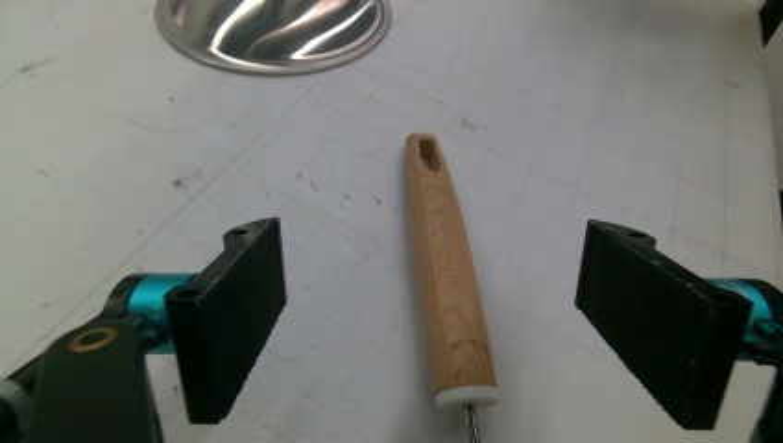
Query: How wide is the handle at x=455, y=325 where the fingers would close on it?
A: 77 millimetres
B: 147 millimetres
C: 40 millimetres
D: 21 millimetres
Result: D
